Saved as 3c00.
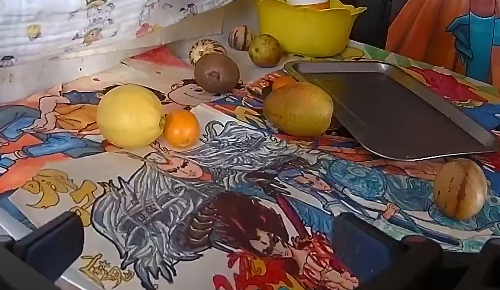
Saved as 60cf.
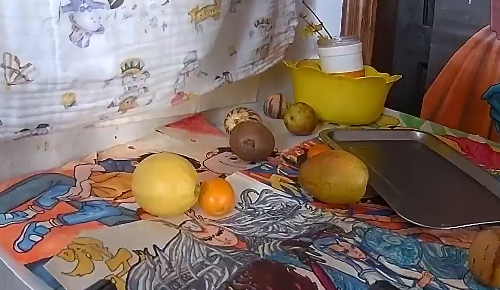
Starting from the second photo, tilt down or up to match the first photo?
Down.
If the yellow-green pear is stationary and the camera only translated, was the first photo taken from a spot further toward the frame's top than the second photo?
No.
